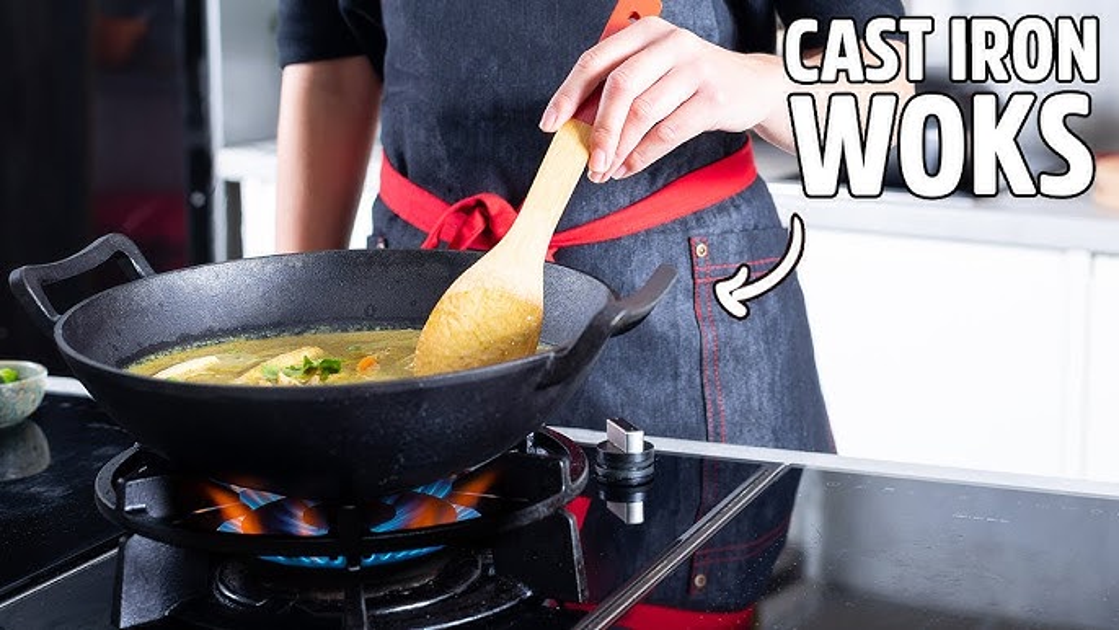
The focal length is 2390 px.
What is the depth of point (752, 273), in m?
2.287
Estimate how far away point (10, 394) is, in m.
1.982
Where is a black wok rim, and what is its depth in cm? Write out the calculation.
Pixel: (304, 392)
Edges: (59, 348), (617, 299)
Apparent span = sqrt((617 - 59)**2 + (348 - 299)**2) = 560 px
Physical span ~ 34.3 cm
Depth = focal length * physical span / apparent span = 2390 * 34.3 / 560 = 146.4 cm
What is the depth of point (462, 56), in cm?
228.4
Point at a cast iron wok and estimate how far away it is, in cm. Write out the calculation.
Pixel: (318, 417)
Edges: (59, 348), (583, 377)
Apparent span = sqrt((583 - 59)**2 + (377 - 348)**2) = 525 px
Physical span ~ 33.5 cm
Depth = focal length * physical span / apparent span = 2390 * 33.5 / 525 = 152.5 cm
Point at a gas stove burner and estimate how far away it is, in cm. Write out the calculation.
Pixel: (341, 523)
Edges: (111, 518), (581, 488)
Apparent span = sqrt((581 - 111)**2 + (518 - 488)**2) = 471 px
Physical span ~ 31.9 cm
Depth = focal length * physical span / apparent span = 2390 * 31.9 / 471 = 161.9 cm
